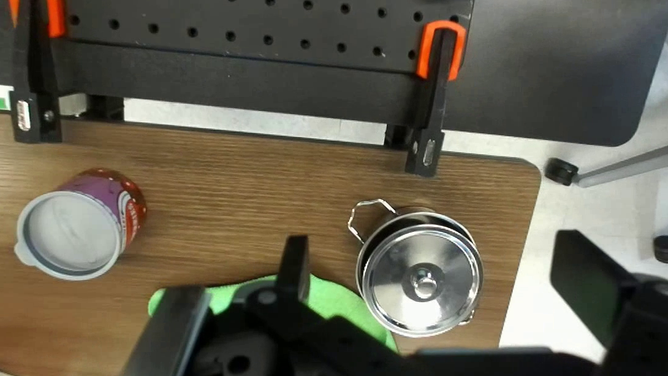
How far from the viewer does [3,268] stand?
383 millimetres

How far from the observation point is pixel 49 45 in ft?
1.03

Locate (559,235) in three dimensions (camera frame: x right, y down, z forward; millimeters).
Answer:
(80, 17, 155)

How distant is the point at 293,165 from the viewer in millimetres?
366

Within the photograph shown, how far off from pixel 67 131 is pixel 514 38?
344mm

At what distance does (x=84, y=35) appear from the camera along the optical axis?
327 mm

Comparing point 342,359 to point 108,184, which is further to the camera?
point 108,184

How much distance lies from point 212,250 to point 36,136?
149mm

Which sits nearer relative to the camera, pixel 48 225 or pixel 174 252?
pixel 48 225

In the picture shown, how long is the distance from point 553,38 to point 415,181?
15.1cm

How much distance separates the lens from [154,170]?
363 mm

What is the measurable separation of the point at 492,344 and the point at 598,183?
0.94 metres

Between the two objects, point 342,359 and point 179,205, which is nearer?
point 342,359

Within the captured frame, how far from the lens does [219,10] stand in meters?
0.33

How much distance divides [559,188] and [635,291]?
1.21 metres

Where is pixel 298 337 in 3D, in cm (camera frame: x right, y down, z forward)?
(-0.7, 3.1, 9.1)

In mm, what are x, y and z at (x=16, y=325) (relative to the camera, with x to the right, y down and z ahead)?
(-272, 118, 399)

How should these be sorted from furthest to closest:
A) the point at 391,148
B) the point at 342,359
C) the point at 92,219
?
the point at 391,148, the point at 92,219, the point at 342,359

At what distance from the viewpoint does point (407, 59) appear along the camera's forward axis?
1.101ft

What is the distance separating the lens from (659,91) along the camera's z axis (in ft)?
3.78

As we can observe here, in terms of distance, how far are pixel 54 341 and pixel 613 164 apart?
1231 mm

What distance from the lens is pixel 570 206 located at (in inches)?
47.78

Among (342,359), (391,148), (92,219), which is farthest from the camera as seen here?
(391,148)
